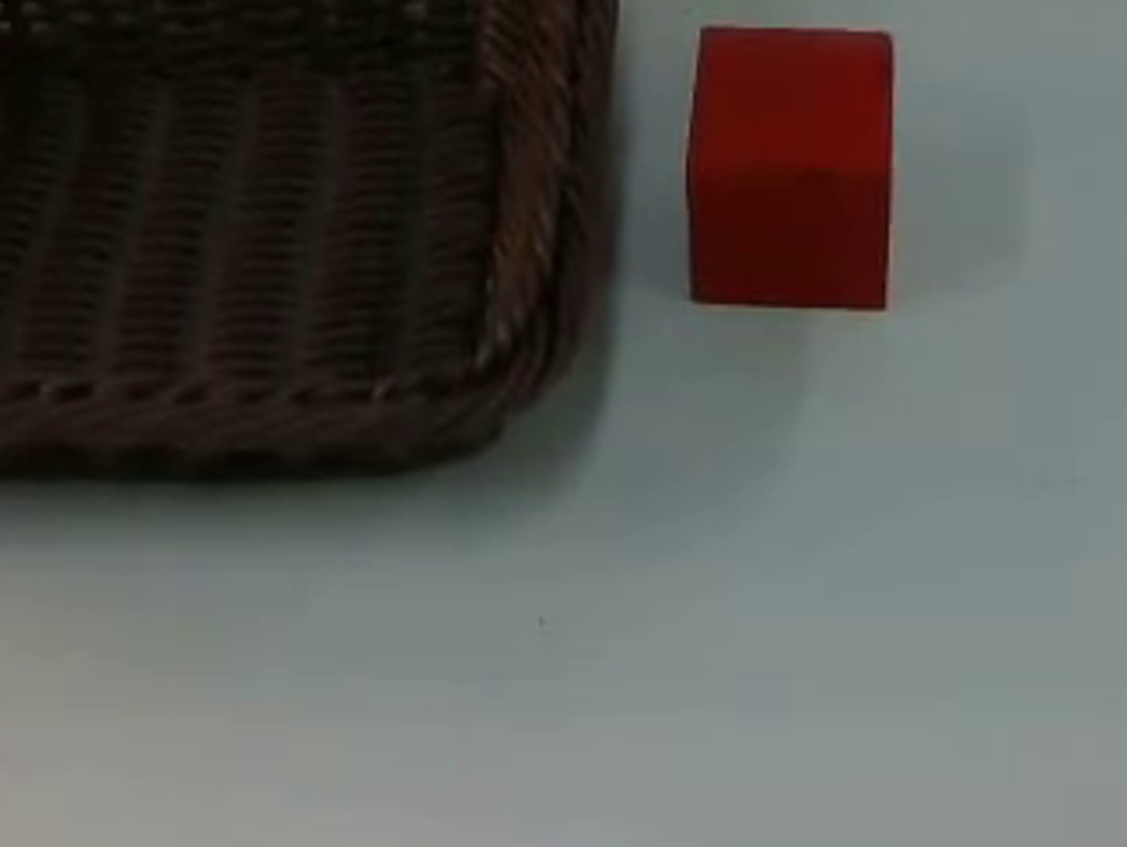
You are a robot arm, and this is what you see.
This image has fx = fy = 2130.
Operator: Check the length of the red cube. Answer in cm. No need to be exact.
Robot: Approximately 7cm.
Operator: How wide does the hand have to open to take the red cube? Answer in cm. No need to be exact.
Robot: I'd put it at 5cm.
